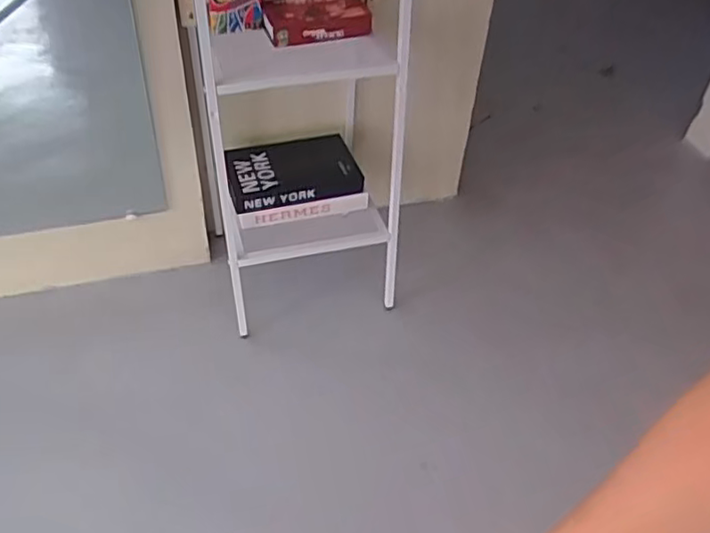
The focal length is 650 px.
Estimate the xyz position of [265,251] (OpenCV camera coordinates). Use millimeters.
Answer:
(-172, -28, 1226)

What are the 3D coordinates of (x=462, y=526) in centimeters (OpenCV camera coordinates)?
(24.1, 58.5, 150.5)

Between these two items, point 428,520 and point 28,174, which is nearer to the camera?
point 428,520

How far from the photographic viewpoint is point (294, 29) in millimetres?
1069

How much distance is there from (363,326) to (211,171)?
485mm

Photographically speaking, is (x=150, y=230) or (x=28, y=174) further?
(x=28, y=174)

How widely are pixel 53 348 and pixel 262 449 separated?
19.66 inches

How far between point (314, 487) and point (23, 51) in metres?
1.533

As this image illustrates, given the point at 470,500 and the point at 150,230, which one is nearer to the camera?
the point at 150,230

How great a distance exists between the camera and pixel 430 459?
1.512 m

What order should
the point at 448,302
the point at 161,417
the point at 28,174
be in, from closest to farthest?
the point at 161,417 → the point at 448,302 → the point at 28,174

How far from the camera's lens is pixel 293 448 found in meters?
1.438

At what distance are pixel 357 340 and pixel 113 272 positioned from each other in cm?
55.5

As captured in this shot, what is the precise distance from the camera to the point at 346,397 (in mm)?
1463

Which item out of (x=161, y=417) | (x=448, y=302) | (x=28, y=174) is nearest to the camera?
(x=161, y=417)

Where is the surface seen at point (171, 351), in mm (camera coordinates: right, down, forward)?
(-366, 170, 1277)

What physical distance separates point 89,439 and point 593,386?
3.593 feet

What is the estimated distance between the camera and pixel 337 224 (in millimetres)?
1275

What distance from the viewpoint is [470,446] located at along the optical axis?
5.001ft

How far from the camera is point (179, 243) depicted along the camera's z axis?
56.17 inches

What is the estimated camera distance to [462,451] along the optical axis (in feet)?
4.995

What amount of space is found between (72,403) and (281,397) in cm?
42.6

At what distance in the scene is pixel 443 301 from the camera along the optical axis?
1461 mm
